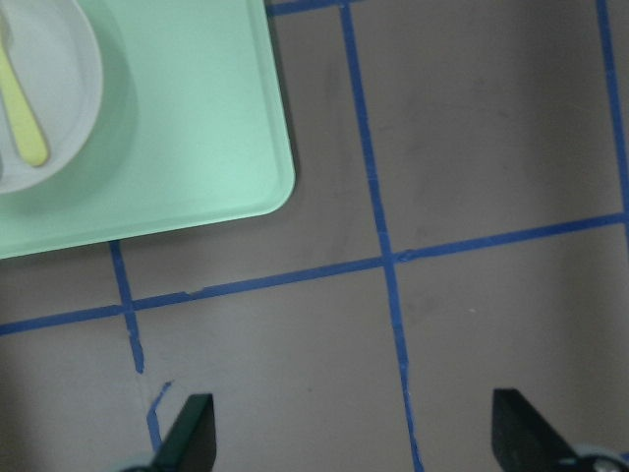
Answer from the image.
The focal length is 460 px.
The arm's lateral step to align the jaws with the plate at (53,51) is 24.2 cm to the left.
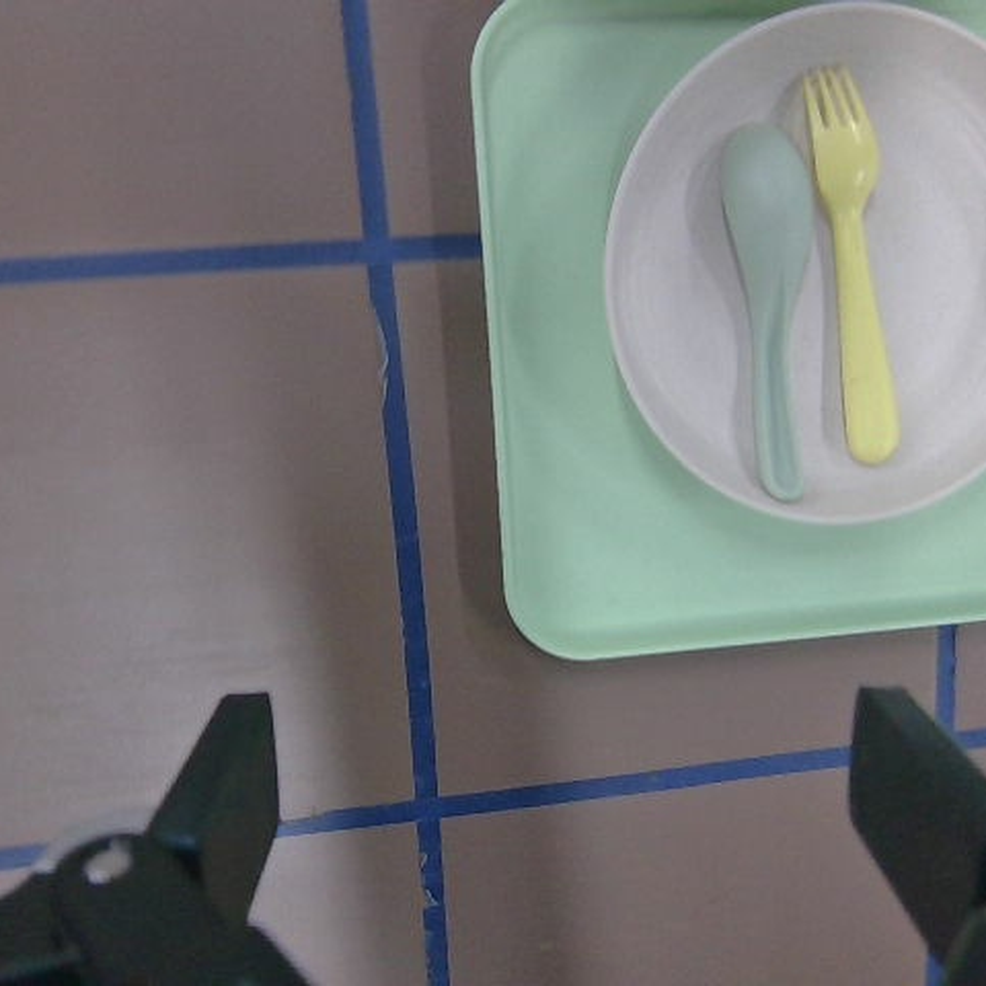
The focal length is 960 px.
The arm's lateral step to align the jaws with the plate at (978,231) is 18.2 cm to the right.
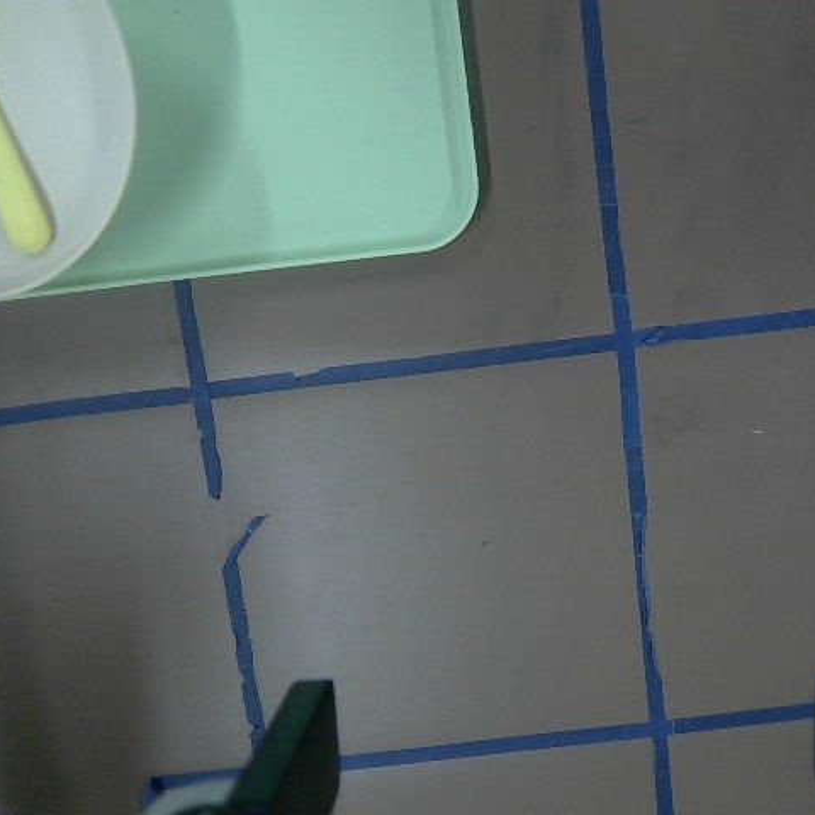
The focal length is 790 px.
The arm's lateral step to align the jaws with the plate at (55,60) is 26.0 cm to the left.
